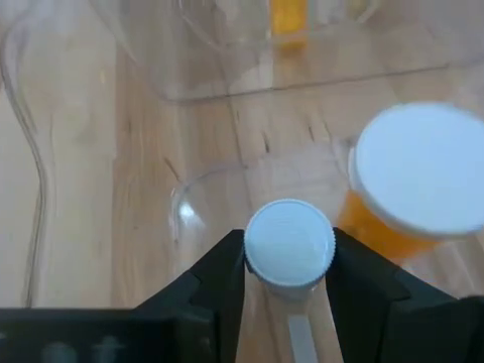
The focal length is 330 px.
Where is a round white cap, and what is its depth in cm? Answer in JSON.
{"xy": [288, 231], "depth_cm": 9.9}
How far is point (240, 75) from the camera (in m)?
0.225
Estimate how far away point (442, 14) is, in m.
0.230
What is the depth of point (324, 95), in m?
0.209
